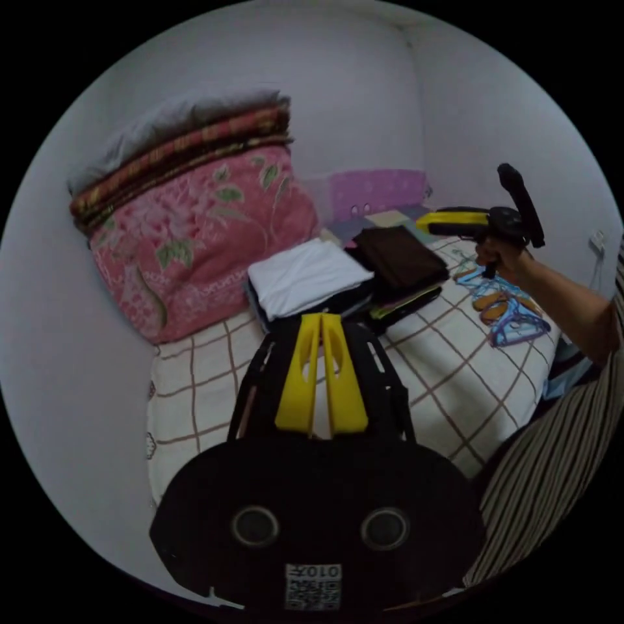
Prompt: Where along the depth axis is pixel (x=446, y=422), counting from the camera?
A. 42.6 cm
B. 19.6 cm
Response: A

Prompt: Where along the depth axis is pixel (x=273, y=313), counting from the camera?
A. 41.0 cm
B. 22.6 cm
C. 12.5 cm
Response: A

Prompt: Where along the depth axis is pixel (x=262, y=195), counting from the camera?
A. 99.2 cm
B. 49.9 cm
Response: B

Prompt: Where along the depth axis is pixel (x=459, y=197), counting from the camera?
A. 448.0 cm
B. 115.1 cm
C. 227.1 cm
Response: B

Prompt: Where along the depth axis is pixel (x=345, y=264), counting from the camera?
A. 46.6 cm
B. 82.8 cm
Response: A

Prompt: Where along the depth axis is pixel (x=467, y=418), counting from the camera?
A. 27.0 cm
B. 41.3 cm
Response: B

